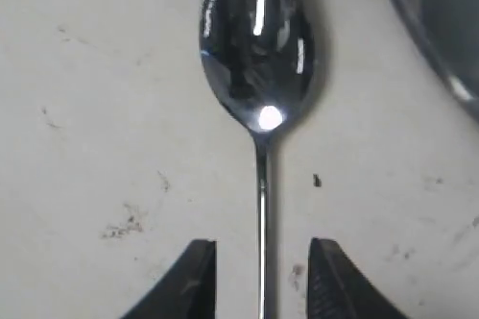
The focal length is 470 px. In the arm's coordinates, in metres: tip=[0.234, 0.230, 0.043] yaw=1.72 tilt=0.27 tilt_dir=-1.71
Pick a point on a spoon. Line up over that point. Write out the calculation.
Spoon: pixel (254, 30)
Where the gripper would land: (301, 193)
Offset right in the image ≈ -0.016 m
Offset up in the image ≈ 0.057 m
Image right, in the arm's axes = (cos(yaw), sin(yaw)) = (cos(1.72), sin(1.72)) = (-0.149, 0.989)
Image up, in the arm's axes = (-sin(yaw), cos(yaw)) = (-0.989, -0.149)
Move = offset right × image right + offset up × image up = -0.016 × (-0.149, 0.989) + 0.057 × (-0.989, -0.149) = (-0.054, -0.024) m
Target = tip + move = (0.234, 0.230) + (-0.054, -0.024) = (0.180, 0.206) m
Length of the move = √((-0.054)² + (-0.024)²) = 0.059 m
Already lined up (within 0.02 m)? 0.059 ≥ 0.02, so no
